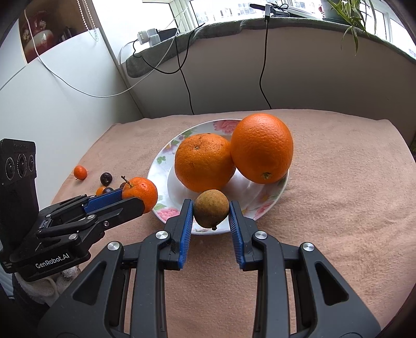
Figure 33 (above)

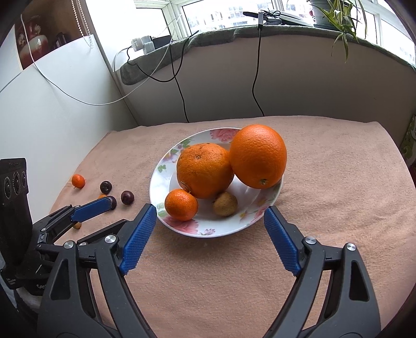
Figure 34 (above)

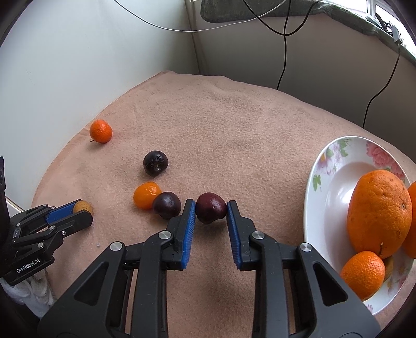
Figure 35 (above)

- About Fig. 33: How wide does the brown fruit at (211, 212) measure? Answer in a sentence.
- The real width of the brown fruit at (211, 212) is roughly 2.5 cm.
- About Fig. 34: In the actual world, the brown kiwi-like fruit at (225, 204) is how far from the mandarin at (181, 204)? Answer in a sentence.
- Taking depth into account, the brown kiwi-like fruit at (225, 204) and the mandarin at (181, 204) are 4.6 cm apart.
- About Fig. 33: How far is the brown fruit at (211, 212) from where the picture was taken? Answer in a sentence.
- From where the picture was taken, the brown fruit at (211, 212) is about 10.7 cm away.
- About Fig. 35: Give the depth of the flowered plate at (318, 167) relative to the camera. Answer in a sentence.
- Seen from the camera, the flowered plate at (318, 167) lies at a depth of 10.7 cm.
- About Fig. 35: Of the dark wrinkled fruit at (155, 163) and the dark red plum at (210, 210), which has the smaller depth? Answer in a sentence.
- Weighing the dark wrinkled fruit at (155, 163) against the dark red plum at (210, 210) for camera distance, the nearer is the dark red plum.
